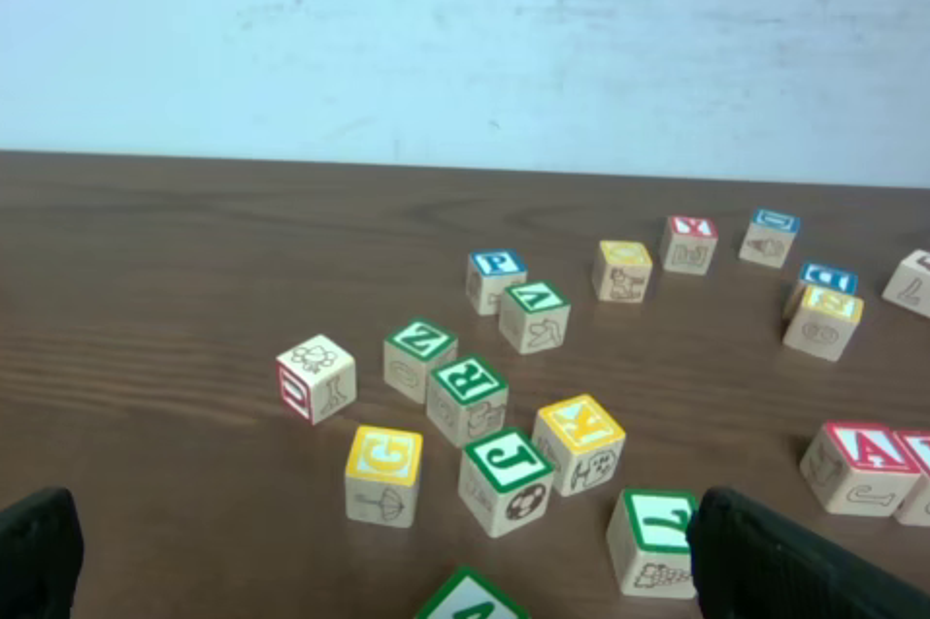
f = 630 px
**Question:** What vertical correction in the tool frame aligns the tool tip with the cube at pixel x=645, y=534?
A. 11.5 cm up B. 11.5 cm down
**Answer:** B.

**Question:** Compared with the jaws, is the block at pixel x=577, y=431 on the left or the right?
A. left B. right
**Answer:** B.

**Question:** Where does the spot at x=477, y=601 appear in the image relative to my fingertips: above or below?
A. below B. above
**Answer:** A.

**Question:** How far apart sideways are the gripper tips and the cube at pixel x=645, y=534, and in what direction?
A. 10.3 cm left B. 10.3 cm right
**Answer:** B.

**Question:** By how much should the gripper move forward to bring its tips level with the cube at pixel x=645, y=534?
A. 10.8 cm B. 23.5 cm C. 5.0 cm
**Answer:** A.

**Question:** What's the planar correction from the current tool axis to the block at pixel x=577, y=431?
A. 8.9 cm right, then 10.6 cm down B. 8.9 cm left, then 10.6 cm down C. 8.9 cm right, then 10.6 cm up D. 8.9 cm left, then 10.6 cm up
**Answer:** A.

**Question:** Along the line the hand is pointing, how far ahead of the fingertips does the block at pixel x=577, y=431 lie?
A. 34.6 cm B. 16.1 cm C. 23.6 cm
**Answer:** B.

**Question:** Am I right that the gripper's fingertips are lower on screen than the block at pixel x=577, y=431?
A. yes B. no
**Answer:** A.

